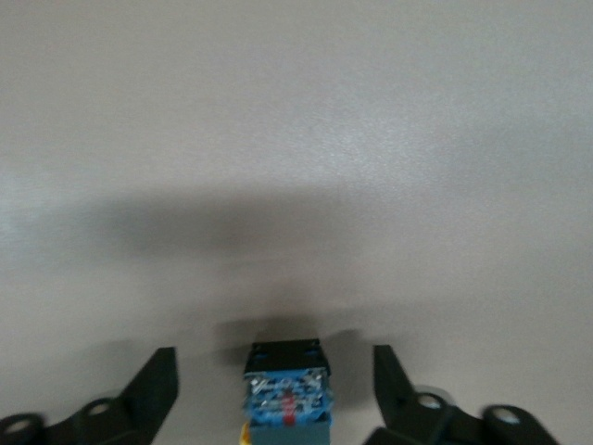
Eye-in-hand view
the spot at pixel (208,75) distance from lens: 6.0 in.
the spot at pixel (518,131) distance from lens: 6.2 in.
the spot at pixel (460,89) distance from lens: 6.1 in.
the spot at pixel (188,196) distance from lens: 6.2 in.
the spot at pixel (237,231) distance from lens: 6.3 in.
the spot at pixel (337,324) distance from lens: 6.5 in.
